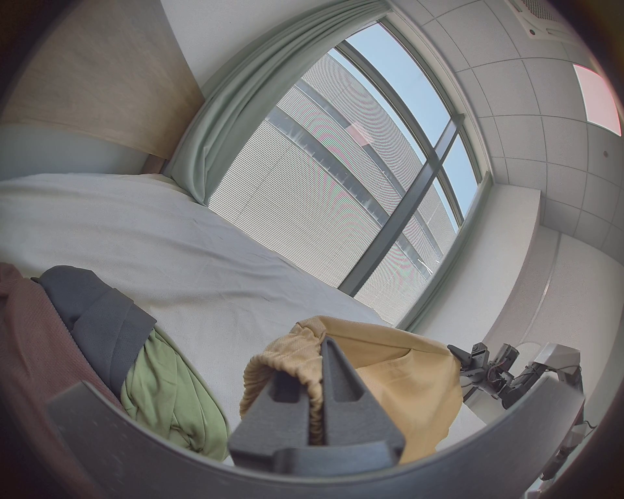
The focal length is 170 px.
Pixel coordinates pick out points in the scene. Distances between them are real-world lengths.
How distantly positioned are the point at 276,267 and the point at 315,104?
1.102m

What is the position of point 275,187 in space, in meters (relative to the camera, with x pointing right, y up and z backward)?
(-0.230, 0.402, -1.031)

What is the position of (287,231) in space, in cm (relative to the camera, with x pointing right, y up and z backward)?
(-16.8, 12.7, -116.4)

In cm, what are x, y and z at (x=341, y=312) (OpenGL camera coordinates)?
(15.3, -32.2, -83.6)

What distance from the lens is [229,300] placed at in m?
0.339

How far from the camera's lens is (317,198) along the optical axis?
116.6 centimetres

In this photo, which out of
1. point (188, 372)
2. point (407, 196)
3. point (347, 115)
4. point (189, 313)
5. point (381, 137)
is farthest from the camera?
point (407, 196)

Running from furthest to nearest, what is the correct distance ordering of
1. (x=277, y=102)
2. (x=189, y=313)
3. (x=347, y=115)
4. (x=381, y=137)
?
1. (x=381, y=137)
2. (x=347, y=115)
3. (x=277, y=102)
4. (x=189, y=313)

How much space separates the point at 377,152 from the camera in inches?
47.87

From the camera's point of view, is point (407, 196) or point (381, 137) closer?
point (381, 137)

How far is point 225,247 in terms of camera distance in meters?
0.566

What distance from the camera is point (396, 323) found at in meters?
1.751

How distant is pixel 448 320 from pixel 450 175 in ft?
5.404

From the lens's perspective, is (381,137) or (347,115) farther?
(381,137)

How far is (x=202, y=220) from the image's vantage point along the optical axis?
0.631m

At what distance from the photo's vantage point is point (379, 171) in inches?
50.42

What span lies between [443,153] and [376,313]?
5.770 feet

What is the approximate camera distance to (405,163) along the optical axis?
1350 millimetres

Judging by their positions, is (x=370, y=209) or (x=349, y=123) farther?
(x=370, y=209)

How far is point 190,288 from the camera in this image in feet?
0.907

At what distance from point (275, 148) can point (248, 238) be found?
584 millimetres

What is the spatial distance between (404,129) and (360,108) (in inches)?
20.46

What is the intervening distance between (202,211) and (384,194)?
1382mm
